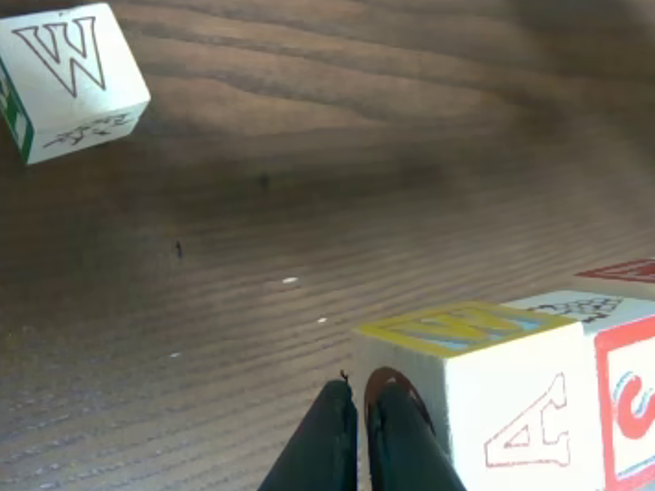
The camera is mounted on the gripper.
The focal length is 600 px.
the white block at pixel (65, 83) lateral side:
left
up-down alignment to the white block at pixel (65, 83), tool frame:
up by 1.3 inches
